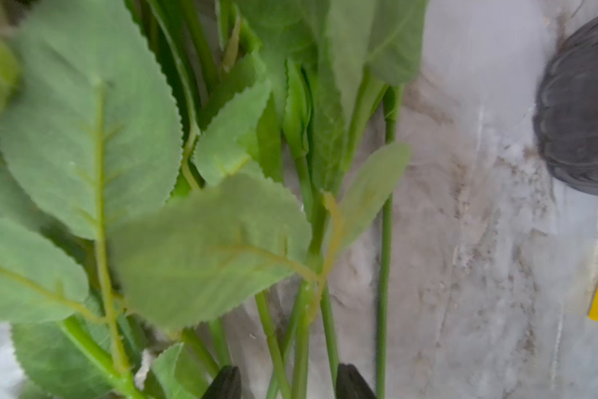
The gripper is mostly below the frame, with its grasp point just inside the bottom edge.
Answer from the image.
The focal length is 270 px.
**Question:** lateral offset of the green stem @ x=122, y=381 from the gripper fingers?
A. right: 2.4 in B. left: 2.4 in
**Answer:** B.

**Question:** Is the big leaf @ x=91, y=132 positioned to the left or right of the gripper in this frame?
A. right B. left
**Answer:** B.

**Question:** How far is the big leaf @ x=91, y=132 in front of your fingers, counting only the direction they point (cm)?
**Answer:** 0.9 cm

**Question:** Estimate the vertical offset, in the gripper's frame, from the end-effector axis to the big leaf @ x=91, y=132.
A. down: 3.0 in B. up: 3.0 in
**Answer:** B.

